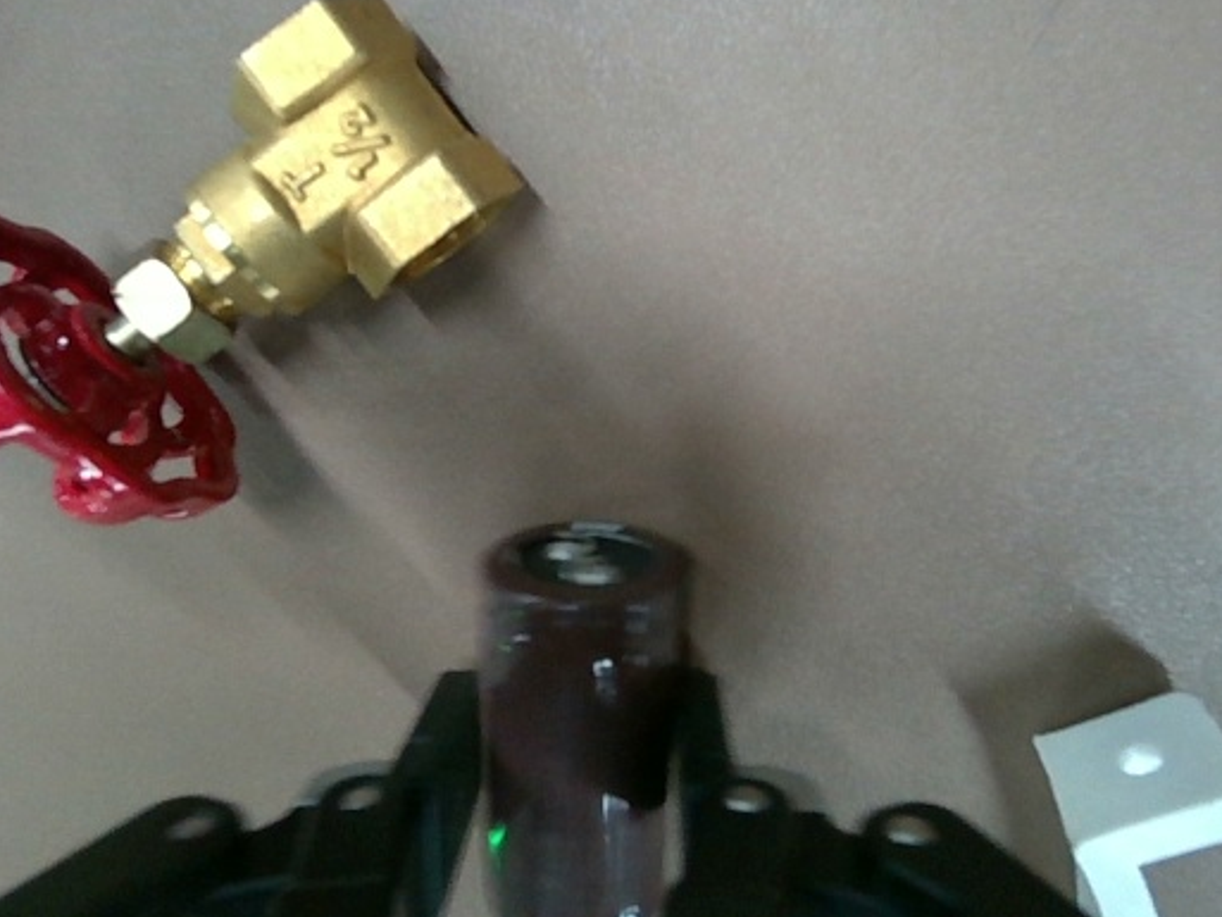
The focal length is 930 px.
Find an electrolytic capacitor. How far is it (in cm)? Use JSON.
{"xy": [580, 730], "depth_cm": 13.4}
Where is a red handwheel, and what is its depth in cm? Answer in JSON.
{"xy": [65, 394], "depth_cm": 12.0}
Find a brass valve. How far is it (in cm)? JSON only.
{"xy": [351, 156], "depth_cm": 12.0}
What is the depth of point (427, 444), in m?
0.15
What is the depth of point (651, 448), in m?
0.15
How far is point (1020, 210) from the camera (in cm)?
13.2
